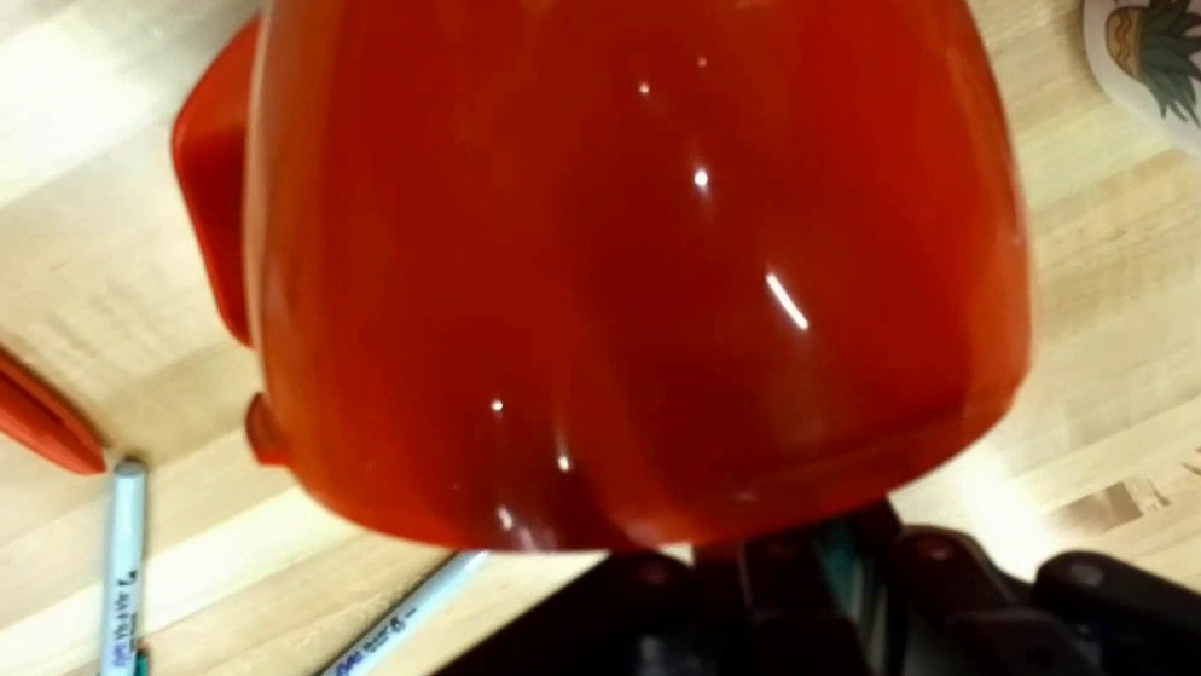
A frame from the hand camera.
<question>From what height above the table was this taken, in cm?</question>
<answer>21.8 centimetres</answer>
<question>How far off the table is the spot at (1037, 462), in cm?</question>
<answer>0.0 centimetres</answer>
